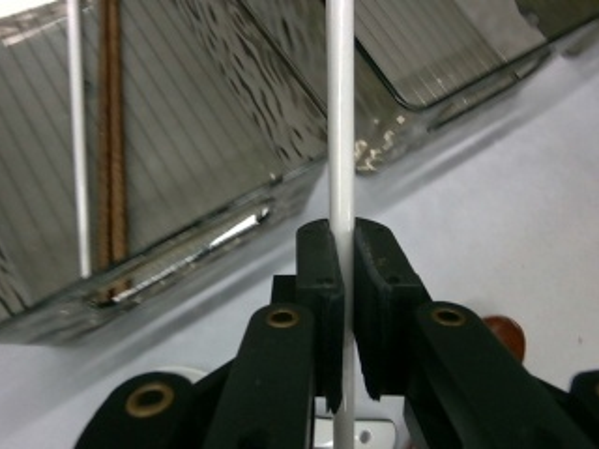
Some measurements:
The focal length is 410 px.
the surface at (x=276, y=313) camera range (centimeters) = 7.1
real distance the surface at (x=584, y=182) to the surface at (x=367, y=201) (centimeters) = 15.7
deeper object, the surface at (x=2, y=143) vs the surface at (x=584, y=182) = surface at (x=584, y=182)
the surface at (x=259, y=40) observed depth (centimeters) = 18.5
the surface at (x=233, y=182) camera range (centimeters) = 23.3
